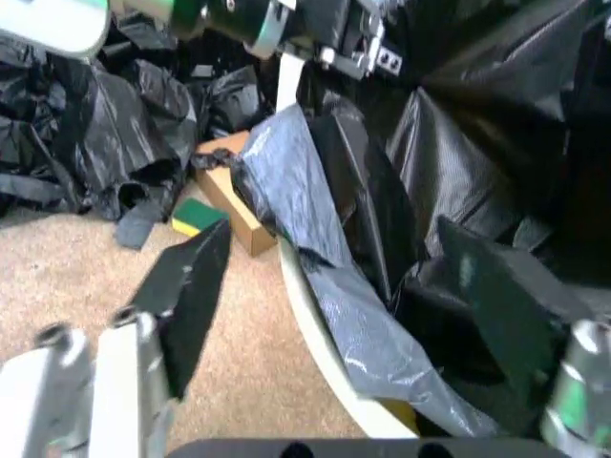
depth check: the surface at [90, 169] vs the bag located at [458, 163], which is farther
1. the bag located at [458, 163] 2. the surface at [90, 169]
2.
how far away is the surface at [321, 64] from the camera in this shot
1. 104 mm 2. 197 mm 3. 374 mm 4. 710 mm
2.
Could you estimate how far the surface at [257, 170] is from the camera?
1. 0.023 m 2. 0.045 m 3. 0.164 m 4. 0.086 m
3.
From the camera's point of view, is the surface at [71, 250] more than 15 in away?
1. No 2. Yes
2.
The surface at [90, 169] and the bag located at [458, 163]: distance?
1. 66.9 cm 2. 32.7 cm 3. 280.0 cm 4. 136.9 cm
1.
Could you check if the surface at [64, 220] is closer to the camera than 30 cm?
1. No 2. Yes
1.
